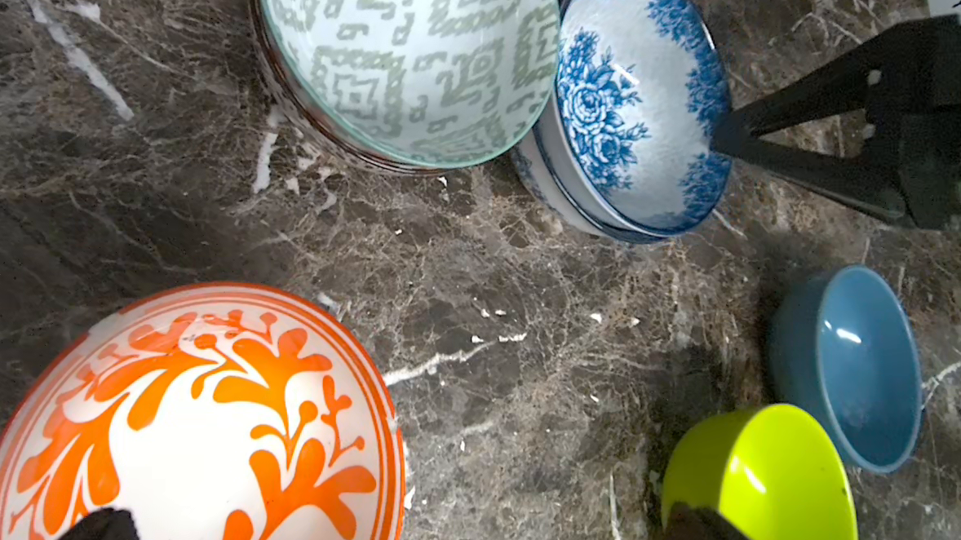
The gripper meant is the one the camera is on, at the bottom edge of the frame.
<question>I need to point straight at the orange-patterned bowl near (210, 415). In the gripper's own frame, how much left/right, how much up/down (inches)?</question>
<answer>It's 2.6in left and 2.2in down.</answer>
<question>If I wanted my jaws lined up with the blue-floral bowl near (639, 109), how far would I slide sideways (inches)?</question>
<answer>4.9in right, roughly.</answer>
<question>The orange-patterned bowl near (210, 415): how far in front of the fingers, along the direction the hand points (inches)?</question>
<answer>About 3.3in along the axis.</answer>
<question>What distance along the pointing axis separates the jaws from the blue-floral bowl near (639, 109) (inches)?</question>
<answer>Approx. 8.6in.</answer>
